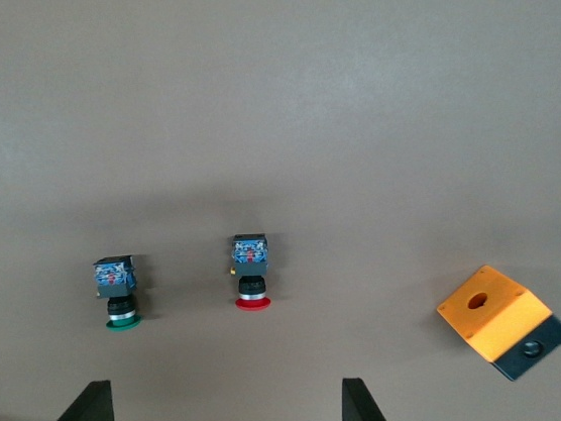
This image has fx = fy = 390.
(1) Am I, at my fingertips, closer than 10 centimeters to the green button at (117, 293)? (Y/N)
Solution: N
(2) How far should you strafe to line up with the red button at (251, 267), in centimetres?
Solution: Right by 1.1 centimeters
